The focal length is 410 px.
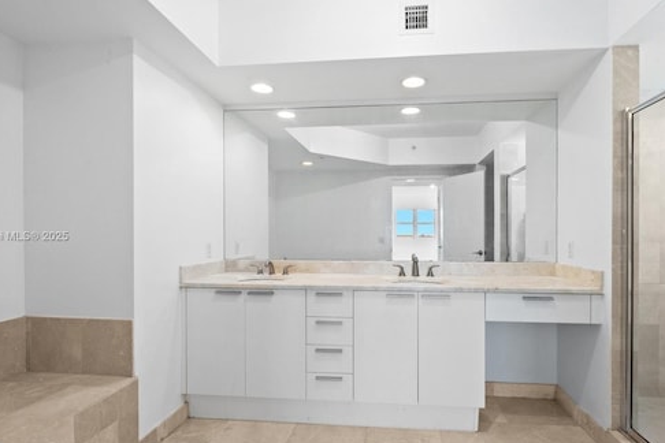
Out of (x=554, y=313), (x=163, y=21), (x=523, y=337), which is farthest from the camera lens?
(x=523, y=337)

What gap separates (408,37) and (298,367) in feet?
6.55

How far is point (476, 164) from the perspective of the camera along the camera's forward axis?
3.07 metres

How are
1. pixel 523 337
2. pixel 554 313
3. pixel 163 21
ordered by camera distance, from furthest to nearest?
pixel 523 337 → pixel 554 313 → pixel 163 21

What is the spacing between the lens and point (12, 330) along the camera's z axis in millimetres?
2041

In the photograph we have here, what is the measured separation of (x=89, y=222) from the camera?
6.90ft

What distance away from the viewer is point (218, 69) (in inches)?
97.6

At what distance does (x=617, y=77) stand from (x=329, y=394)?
2361 mm

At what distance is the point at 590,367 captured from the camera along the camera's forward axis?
2403 mm

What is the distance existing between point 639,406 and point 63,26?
3387mm

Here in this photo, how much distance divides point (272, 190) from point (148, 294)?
133cm

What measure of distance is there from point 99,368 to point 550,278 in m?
2.81

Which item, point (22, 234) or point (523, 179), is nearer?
point (22, 234)

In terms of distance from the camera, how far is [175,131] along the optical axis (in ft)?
8.14

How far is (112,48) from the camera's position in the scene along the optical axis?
2118mm

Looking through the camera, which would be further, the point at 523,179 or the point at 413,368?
the point at 523,179

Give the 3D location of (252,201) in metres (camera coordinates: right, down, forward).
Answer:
(-0.63, -0.15, 3.23)

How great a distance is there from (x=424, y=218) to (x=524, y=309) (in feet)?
3.23

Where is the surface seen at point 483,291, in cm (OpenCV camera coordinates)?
(88, 41, 240)

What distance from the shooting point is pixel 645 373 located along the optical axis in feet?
6.83

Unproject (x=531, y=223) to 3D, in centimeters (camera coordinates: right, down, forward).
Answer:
(142, 2, 295)

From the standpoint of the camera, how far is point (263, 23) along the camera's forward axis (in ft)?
7.86

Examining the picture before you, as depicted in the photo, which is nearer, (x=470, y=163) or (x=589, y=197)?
(x=589, y=197)
